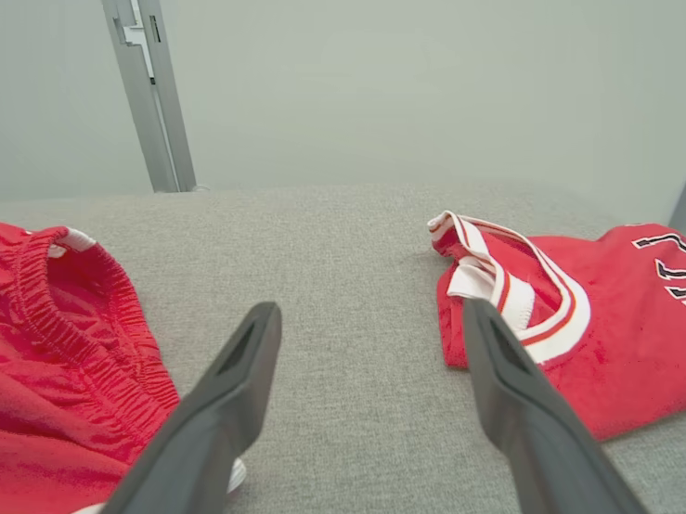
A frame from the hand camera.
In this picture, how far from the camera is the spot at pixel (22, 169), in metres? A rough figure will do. Roughly 0.75 m.
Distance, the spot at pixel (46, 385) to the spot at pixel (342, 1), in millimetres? Best guess: 653 mm.
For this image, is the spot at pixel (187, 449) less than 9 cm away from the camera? Yep
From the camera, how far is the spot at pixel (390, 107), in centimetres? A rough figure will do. 76 cm from the camera.
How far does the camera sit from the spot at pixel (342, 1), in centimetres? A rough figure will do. It's 68 cm away.
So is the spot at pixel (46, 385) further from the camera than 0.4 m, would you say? Nope
